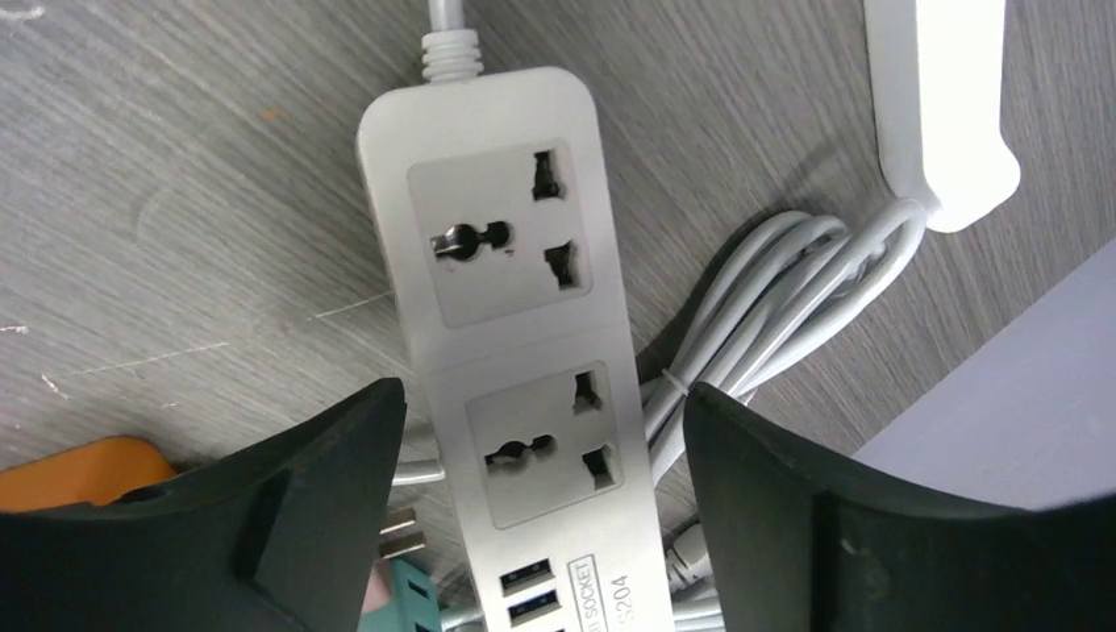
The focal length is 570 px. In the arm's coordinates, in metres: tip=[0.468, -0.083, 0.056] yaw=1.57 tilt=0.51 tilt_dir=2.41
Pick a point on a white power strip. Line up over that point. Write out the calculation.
White power strip: pixel (478, 148)
Going straight down, the gripper lands at: (539, 392)
Gap right in the image ≈ -0.012 m
Gap up in the image ≈ 0.063 m
Image right, in the arm's axes = (cos(yaw), sin(yaw)) = (cos(1.57), sin(1.57)) = (0.001, 1.000)
Image up, in the arm's axes = (-sin(yaw), cos(yaw)) = (-1.000, 0.001)
Move = gap right × image right + gap up × image up = -0.012 × (0.001, 1.000) + 0.063 × (-1.000, 0.001) = (-0.063, -0.012) m
Goal = tip + move = (0.468, -0.083) + (-0.063, -0.012) = (0.405, -0.095) m
Distance to move = √((-0.063)² + (-0.012)²) = 0.064 m
Already lined up (within 0.02 m)? 0.064 ≥ 0.02, so no
